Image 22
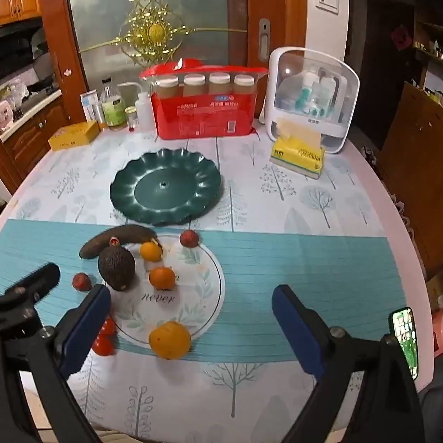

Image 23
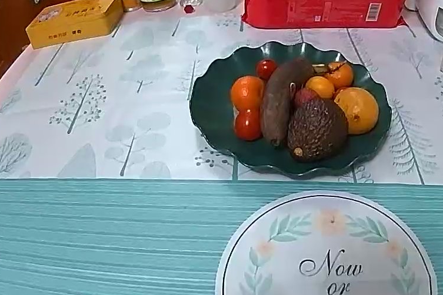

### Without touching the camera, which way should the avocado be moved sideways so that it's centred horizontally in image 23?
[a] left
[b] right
a

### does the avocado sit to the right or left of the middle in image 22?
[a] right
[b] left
b

